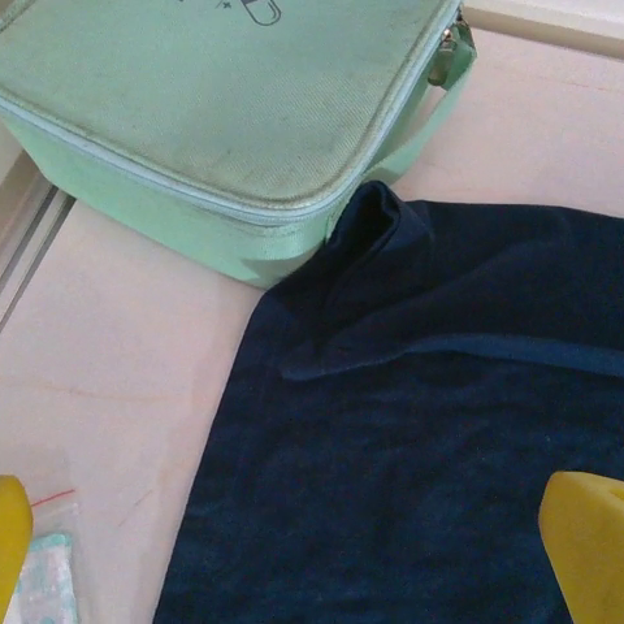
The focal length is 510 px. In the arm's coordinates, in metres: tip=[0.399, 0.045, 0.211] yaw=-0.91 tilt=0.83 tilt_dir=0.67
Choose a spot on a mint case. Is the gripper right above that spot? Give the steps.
Mint case: at (222, 117)
Where the gripper would land: (289, 509)
Offset right in the picture ≈ -0.030 m
Offset up in the picture ≈ 0.182 m
Picture right, in the arm's axes = (cos(yaw), sin(yaw)) = (cos(-0.91), sin(-0.91)) = (0.614, -0.790)
Picture up, in the arm's axes = (-sin(yaw), cos(yaw)) = (0.790, 0.614)
Move = offset right * picture right + offset up * picture up = -0.030 * (0.614, -0.790) + 0.182 * (0.790, 0.614) = (0.125, 0.135) m
New position = tip + move = (0.399, 0.045) + (0.125, 0.135) = (0.524, 0.180) m
Distance to move = sqrt(0.125^2 + 0.135^2) = 0.184 m
Lined up (within 0.02 m)? 0.184 >= 0.02, so no
